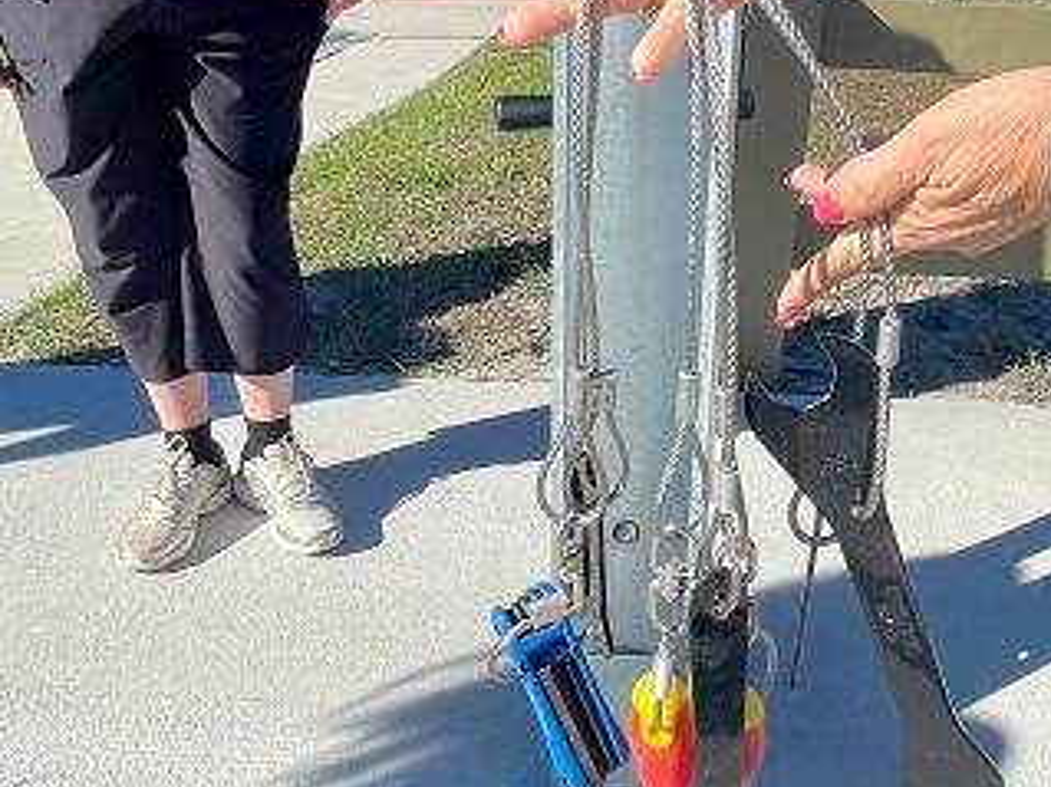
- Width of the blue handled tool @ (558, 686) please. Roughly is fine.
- I'd say 0.04 m.
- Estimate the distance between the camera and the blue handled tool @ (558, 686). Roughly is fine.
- About 1.03 m.
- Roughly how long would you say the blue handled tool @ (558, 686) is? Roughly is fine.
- Around 0.11 m long.
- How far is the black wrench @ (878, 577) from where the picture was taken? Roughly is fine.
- Around 1.00 m.
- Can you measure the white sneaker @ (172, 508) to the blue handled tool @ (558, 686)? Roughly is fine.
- Somewhere around 0.74 m.
